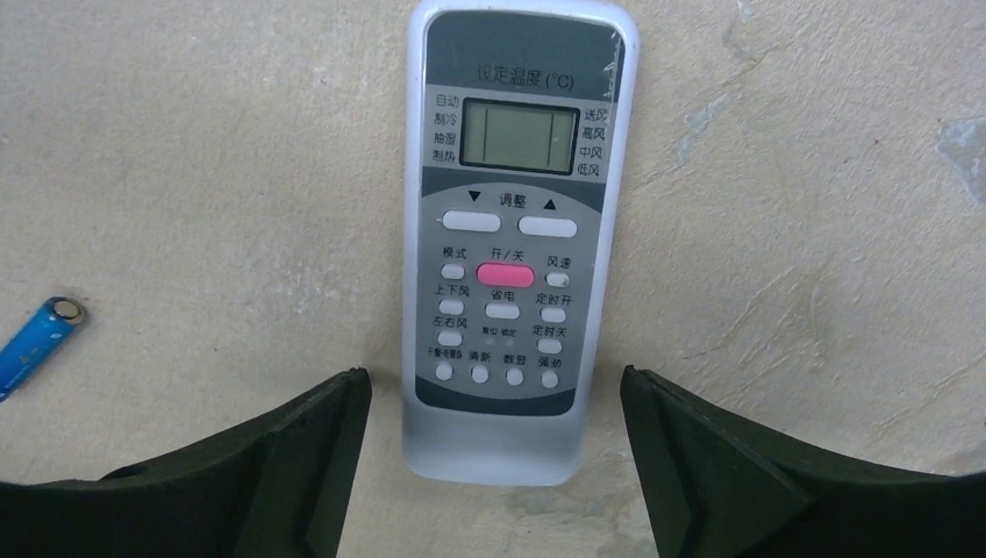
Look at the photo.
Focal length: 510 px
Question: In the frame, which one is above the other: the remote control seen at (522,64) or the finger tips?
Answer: The remote control seen at (522,64)

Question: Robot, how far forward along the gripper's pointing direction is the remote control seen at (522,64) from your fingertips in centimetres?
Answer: 3.4

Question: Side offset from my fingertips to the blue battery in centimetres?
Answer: left: 12.7

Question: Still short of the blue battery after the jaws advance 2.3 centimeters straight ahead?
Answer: No

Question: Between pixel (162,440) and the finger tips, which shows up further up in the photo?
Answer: The finger tips

